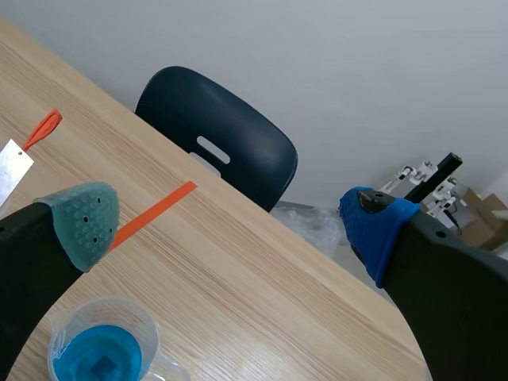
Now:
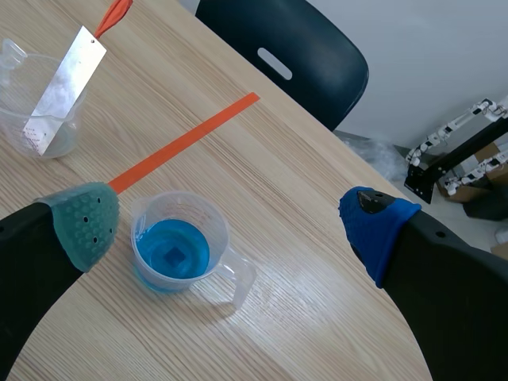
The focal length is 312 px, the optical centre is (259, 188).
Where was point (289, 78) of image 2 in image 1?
[227, 162]
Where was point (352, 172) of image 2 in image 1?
[290, 251]
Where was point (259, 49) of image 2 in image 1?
[198, 137]
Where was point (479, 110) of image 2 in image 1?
[403, 176]
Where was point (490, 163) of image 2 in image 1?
hidden
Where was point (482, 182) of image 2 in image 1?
hidden
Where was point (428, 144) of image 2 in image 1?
hidden
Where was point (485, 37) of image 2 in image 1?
[395, 117]
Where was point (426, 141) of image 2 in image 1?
hidden
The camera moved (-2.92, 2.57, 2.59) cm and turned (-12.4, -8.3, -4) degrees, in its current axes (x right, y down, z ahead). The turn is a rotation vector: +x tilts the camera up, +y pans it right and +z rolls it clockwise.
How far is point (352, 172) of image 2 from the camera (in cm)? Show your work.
In image 1: (290, 251)
Lens distortion: small
With the camera's turn undone = (290, 251) rotated by (12.4, 8.3, 4) degrees = (333, 187)
Shift in x = 333 − 352 = -19 px
Pixels from centre = 333 − 259 = 74 px
Depth = (focal length × move right − pixels from centre × move ahead) / shift = (312 × (-2.92) − 74 × 2.59) / (-19) = (-911.04 − 191.66) / (-19) = -1102.7 / (-19) = 58.0 cm
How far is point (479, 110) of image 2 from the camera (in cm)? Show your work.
In image 1: (403, 176)
Lens distortion: small
With the camera's turn undone = (403, 176) rotated by (12.4, 8.3, 4) degrees = (471, 116)
Shift in x = 471 − 479 = -8 px, too small to triangulate
Estimated depth ≈ 148.0 cm
